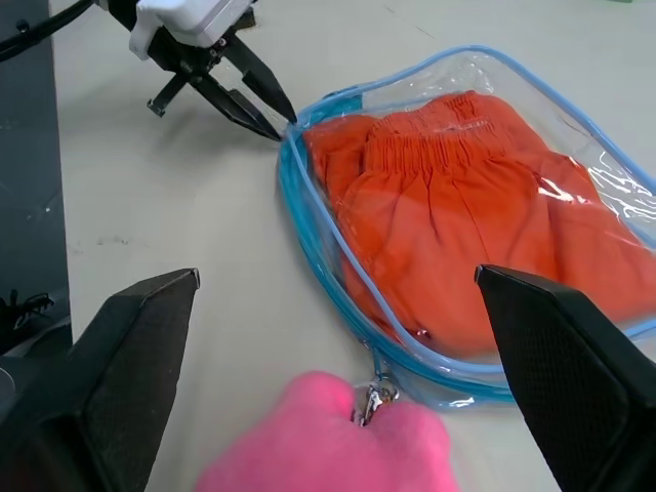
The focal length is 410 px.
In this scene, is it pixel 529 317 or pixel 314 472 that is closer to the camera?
pixel 529 317

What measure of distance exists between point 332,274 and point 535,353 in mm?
158

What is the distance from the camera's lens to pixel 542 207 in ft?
0.817

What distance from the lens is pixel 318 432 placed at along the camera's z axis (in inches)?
6.22

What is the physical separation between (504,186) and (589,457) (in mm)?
219

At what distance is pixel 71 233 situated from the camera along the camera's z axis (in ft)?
0.882

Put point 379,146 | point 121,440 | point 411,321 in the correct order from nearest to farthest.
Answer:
point 121,440 < point 411,321 < point 379,146

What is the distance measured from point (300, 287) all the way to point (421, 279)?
76 millimetres

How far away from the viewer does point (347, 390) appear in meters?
0.190

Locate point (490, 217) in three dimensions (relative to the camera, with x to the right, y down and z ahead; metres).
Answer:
(0.100, -0.016, 0.240)

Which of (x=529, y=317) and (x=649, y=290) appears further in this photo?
(x=649, y=290)

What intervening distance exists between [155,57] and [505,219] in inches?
9.84

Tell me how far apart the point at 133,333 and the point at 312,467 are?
4.11 inches

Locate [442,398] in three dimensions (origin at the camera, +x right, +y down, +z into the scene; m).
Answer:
(0.060, 0.076, 0.201)

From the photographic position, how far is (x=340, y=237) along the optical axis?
0.235 metres

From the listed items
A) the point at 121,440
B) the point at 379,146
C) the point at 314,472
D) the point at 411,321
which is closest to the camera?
the point at 121,440

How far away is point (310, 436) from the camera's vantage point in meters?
0.156

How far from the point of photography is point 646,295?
220mm

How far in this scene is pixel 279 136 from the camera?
314 mm

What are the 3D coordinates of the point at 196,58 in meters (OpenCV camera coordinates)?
(-0.083, -0.124, 0.268)

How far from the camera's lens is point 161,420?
0.076m

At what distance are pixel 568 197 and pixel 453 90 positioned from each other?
16.5 centimetres

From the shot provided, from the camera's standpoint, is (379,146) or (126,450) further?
(379,146)
